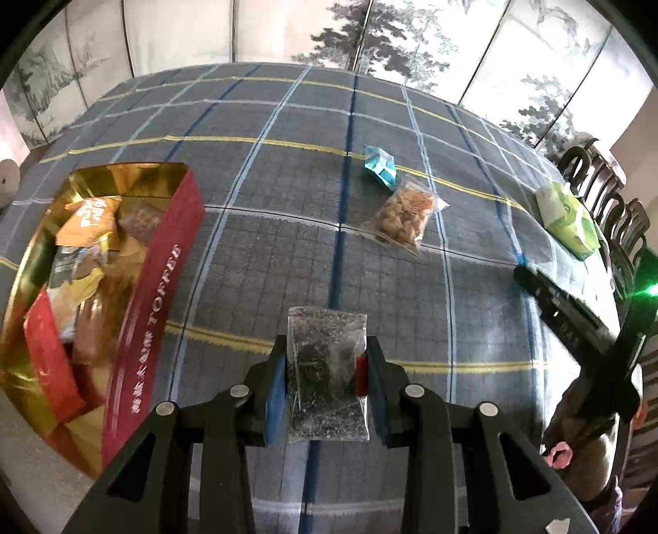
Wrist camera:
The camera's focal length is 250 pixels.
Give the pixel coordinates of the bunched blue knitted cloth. Not visible.
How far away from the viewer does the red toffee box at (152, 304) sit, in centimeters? Approx. 13.5 centimetres.
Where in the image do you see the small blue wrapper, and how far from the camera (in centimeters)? (381, 166), 22.7 centimetres
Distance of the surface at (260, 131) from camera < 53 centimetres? Yep.
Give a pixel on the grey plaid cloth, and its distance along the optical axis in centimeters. (288, 255), 19.5 centimetres
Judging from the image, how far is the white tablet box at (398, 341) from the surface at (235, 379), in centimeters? White tablet box not found.
